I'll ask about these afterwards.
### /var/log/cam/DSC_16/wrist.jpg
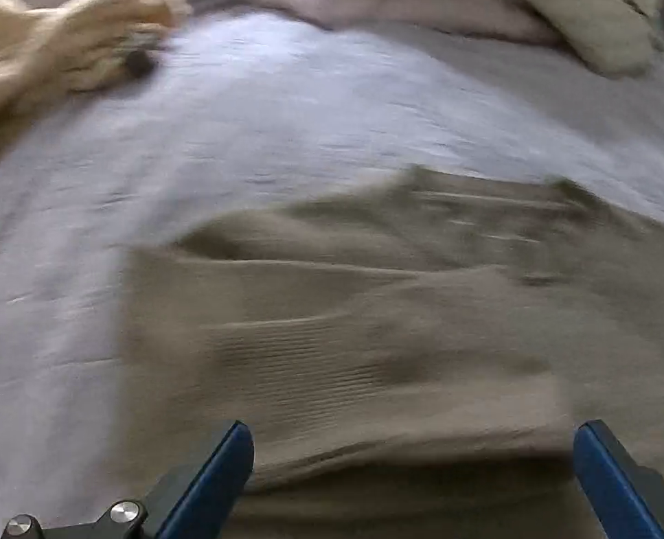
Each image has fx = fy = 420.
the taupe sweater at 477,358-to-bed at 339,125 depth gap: 131 mm
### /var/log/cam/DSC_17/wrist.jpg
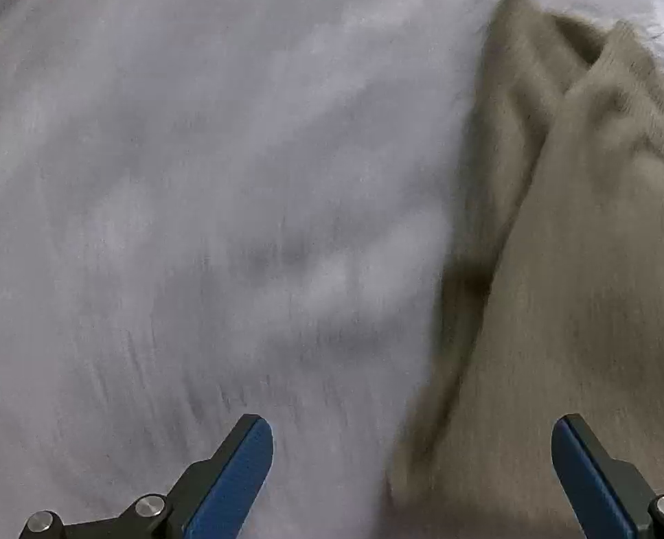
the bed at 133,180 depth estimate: 146 mm
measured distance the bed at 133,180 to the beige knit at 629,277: 209 mm
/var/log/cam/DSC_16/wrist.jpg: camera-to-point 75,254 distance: 271 mm
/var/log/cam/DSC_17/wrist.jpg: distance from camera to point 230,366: 138 mm
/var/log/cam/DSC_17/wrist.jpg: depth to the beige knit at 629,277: 153 mm
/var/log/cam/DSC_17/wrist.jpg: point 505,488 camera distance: 133 mm
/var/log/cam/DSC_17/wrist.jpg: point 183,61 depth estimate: 156 mm
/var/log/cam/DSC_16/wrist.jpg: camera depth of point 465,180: 288 mm
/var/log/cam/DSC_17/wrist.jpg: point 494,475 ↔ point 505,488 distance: 7 mm
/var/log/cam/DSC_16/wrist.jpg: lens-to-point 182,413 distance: 187 mm
